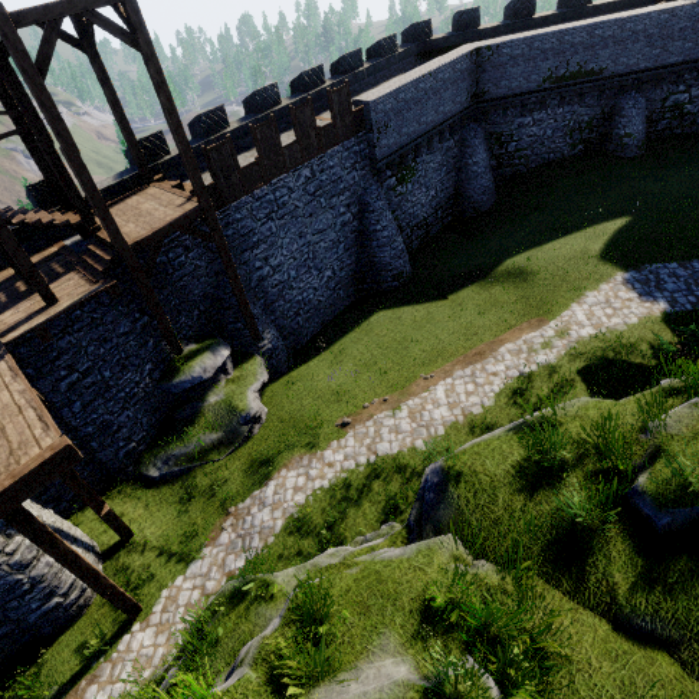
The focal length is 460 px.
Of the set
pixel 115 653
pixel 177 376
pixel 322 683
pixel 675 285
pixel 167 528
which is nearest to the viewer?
pixel 322 683

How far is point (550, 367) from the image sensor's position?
1548 cm

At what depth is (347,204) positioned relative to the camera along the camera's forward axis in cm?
2075

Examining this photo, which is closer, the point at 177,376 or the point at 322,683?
the point at 322,683

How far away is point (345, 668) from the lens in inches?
244

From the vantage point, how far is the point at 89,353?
13.4m

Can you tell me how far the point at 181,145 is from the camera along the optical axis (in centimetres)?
1291

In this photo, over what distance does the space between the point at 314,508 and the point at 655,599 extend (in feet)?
27.6

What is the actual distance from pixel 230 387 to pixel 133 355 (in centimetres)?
369

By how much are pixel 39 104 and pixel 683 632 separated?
600 inches

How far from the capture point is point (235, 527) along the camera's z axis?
13549 mm

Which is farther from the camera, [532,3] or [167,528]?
[532,3]

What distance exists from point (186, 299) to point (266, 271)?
376 centimetres

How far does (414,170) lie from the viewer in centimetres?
2336

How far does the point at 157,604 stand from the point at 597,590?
10.6 m

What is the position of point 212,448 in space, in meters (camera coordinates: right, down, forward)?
(-4.82, 3.38, 16.09)

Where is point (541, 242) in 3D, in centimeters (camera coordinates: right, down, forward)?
(908, -517, 2208)

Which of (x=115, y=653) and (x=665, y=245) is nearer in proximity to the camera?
(x=115, y=653)

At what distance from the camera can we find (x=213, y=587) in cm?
1234

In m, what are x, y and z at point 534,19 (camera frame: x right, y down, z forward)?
(10.21, -18.36, 24.83)

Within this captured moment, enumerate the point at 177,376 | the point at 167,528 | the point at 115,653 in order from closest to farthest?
the point at 115,653 → the point at 167,528 → the point at 177,376

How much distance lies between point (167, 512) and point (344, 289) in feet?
42.5

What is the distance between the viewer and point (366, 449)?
14271 mm
